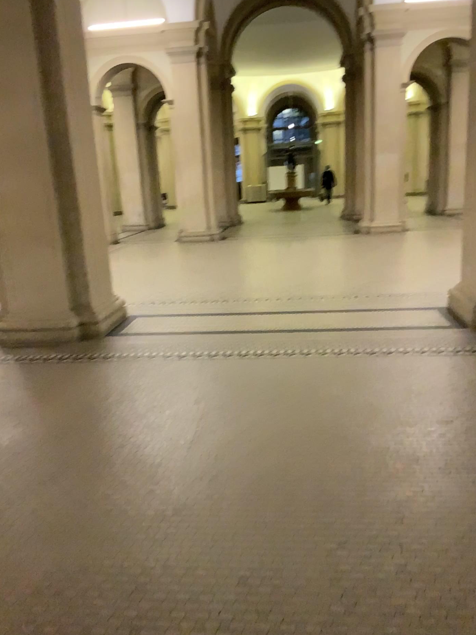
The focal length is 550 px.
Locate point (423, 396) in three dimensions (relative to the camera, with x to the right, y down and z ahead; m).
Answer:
(1.17, 0.50, 3.45)

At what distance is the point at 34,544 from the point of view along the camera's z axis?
219 centimetres

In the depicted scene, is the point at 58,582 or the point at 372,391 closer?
the point at 58,582

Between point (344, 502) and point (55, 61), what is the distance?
14.1 feet

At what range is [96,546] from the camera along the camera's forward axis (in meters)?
2.15

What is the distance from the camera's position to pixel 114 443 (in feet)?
9.84

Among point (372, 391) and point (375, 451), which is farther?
point (372, 391)

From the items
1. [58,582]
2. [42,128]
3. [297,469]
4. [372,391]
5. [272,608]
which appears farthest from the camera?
[42,128]

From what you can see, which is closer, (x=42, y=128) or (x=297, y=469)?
(x=297, y=469)

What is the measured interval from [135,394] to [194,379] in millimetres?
454

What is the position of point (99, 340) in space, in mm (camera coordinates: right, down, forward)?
(-1258, 206, 4986)

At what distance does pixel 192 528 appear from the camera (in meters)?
2.23

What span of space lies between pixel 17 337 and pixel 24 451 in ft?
7.36

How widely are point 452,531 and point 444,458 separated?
586 millimetres

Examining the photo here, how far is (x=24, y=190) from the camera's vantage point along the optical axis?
4733 millimetres

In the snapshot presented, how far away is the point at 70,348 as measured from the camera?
4835 millimetres

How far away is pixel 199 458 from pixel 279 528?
2.31 ft

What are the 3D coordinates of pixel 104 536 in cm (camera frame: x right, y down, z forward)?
(-53, 87, 221)

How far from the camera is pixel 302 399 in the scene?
11.5 feet

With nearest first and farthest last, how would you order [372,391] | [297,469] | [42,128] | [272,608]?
[272,608] < [297,469] < [372,391] < [42,128]

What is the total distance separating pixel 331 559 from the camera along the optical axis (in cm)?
201

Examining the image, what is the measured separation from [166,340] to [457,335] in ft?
8.31

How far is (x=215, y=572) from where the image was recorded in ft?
6.47
